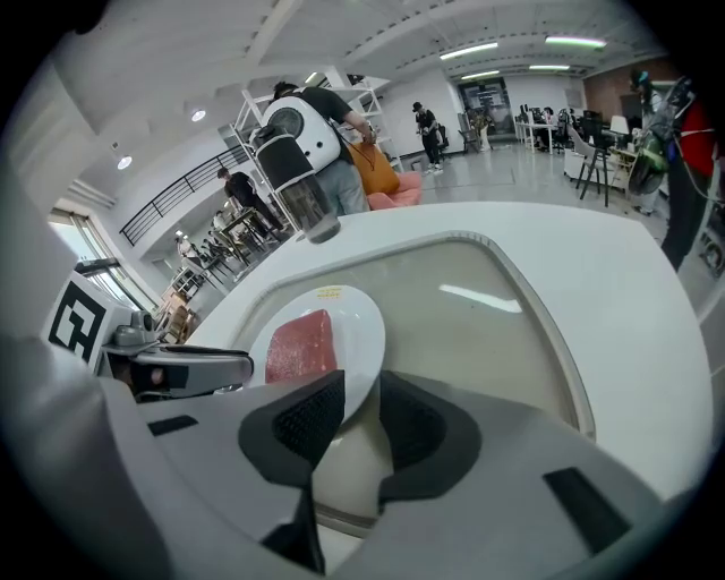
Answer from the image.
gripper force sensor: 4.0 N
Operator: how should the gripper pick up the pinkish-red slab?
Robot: close the jaws gently on its sides so it doesn't get squashed or slip.
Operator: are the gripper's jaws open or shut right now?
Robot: slightly open
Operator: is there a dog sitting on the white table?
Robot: no, there isn't
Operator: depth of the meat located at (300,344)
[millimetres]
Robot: 137 mm
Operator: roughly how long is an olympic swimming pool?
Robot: 50 metres
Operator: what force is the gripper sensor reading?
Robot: the gripper force sensor reads 4.0 N.
